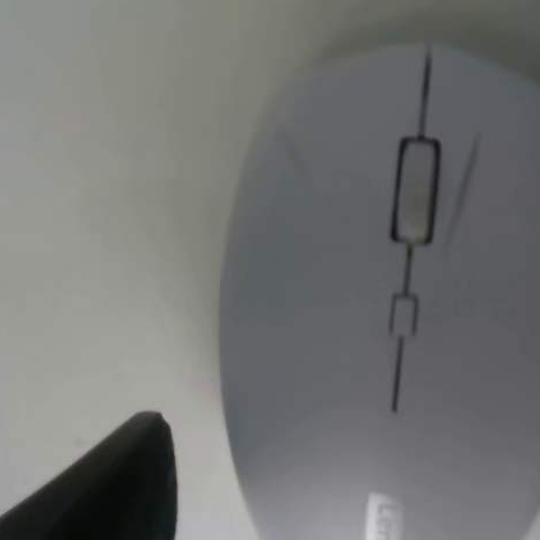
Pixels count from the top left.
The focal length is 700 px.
How far must the arm move sideways so the gripper is aligned with the scroll wheel at pixel 416,190, in cm? Answer in JSON. Positive means right. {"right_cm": 0.3}
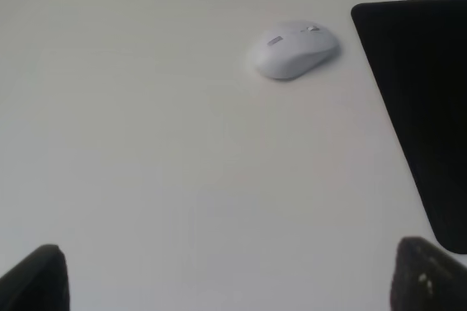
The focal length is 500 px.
How far must the arm move sideways so the gripper is aligned with the small white oval plastic mouse, in cm? Answer in JSON. Positive means right. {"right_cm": 8.6}
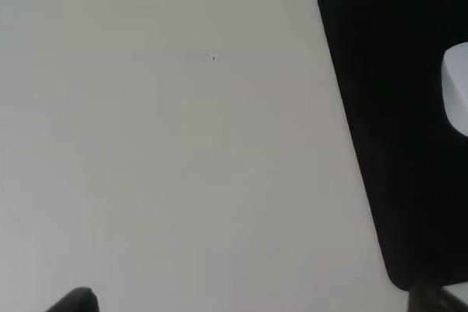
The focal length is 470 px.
How far must the arm move sideways so the gripper is aligned with the mouse, in cm? Answer in JSON. Count right as positive. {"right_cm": 19.6}
